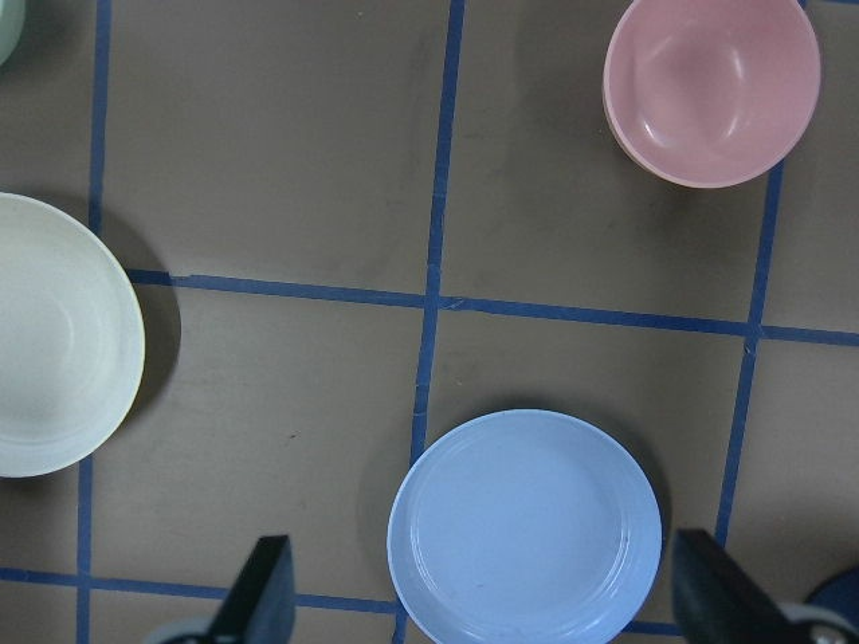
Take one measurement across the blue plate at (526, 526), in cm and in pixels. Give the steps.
Real size ≈ 19.8 cm
Edges: (389, 526), (661, 526)
Size in pixels = 661 - 389 = 272 px
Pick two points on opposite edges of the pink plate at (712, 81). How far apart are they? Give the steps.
Real size ≈ 13.6 cm
Edges: (604, 93), (818, 93)
Size in pixels = 818 - 604 = 214 px
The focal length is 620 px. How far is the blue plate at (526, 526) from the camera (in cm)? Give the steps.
Distance = focal length · real size / size in pixels = 620 · 19.8 / 272 = 45.1 cm
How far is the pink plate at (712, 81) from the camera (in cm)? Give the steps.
Distance = focal length · real size / size in pixels = 620 · 13.6 / 214 = 39.4 cm
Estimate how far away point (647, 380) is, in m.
0.465
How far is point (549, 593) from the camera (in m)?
0.481
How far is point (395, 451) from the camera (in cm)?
47.2
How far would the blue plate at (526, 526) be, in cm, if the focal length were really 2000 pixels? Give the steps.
Distance = focal length · real size / size in pixels = 2000 · 19.8 / 272 = 145.6 cm
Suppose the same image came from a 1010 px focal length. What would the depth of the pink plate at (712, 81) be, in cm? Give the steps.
Distance = focal length · real size / size in pixels = 1010 · 13.6 / 214 = 64.2 cm
